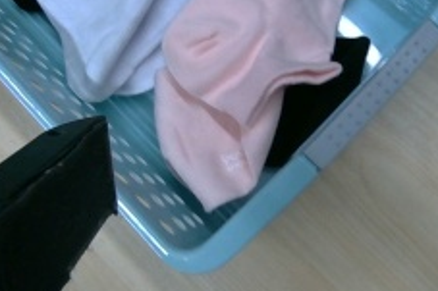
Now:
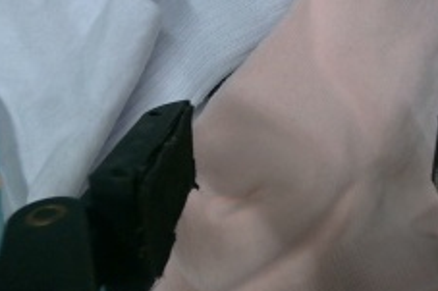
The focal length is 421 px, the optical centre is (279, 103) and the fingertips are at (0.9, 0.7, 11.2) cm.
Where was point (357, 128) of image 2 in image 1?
[264, 5]
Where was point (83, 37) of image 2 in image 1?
out of view
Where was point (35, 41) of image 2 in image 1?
out of view
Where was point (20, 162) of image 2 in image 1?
[79, 55]
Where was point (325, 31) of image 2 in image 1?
out of view
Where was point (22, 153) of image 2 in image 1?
[80, 50]
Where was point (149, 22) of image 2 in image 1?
out of view
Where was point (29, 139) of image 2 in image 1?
[85, 43]
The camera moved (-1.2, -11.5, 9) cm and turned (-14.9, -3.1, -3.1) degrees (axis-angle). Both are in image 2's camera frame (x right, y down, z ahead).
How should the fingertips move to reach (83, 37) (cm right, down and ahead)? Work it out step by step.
In image 1: out of view, so can't triangulate
Depth by eye ≈ 13.5 cm
Right of the camera = (x − centre x) × depth / focal length = (83 − 279) × 13.5 / 421 = -6.3 cm
Down from the camera = (y − centre y) × depth / focal length = (37 − 103) × 13.5 / 421 = -2.1 cm
From the fingertips = (right, down, depth) − fingertips = (-6.3, -2.1, 13.5) − (0.9, 0.7, 11.2) = (-7.2, -2.8, 2.3) cm
Between the fingers? no
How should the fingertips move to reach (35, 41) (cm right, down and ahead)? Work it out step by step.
In image 1: out of view, so can't triangulate
Depth by eye ≈ 14.3 cm
Right of the camera = (x − centre x) × depth / focal length = (35 − 279) × 14.3 / 421 = -8.3 cm
Down from the camera = (y − centre y) × depth / focal length = (41 − 103) × 14.3 / 421 = -2.1 cm
From the fingertips = (right, down, depth) − fingertips = (-8.3, -2.1, 14.3) − (0.9, 0.7, 11.2) = (-9.2, -2.8, 3.1) cm
Between the fingers? no
